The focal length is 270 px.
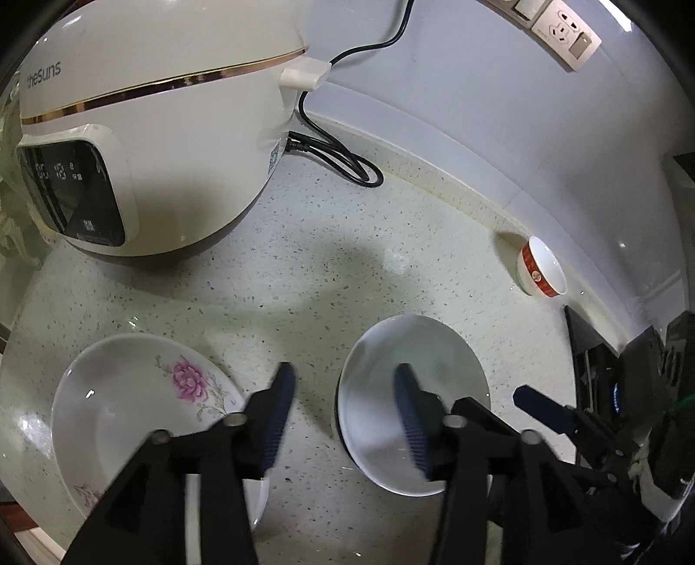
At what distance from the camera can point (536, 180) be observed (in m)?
0.266

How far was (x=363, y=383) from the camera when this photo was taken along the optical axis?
124 millimetres

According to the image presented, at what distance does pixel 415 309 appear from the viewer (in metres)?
0.226

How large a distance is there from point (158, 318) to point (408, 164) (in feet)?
1.035

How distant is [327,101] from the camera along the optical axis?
0.854 feet

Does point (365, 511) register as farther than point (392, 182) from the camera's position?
No

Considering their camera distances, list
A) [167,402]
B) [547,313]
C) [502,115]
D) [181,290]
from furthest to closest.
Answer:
[547,313] → [502,115] → [181,290] → [167,402]

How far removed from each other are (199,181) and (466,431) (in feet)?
0.514

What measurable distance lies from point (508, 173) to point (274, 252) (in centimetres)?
30.7

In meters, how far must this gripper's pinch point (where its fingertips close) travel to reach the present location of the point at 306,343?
0.056

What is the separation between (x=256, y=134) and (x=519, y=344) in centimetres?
32.1

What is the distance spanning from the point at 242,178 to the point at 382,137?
0.221 m

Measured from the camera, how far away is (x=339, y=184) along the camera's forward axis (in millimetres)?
270

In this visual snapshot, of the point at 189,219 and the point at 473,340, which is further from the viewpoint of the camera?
the point at 473,340

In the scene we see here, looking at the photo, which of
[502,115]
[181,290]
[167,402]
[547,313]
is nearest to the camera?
[167,402]

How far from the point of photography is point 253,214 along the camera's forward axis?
0.216 metres

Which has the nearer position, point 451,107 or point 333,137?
point 451,107

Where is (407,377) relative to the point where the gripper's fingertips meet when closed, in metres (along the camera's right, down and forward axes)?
(0.027, -0.001, -0.024)

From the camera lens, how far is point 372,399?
123 millimetres

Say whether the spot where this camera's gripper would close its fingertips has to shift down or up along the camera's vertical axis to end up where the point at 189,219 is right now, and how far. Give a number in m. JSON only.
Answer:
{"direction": "up", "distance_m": 0.076}

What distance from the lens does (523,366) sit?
24.4cm

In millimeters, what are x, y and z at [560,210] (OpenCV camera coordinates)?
(322, -127, 282)

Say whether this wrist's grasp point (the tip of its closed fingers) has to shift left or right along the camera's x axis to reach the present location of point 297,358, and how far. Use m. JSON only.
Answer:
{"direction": "left", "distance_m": 0.031}

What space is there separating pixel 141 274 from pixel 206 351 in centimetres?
8.3

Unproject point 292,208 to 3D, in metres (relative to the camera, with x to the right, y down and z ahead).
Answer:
(-0.047, -0.080, 0.233)

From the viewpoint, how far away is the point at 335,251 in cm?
22.5

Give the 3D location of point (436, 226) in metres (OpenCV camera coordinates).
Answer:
(0.109, -0.082, 0.294)
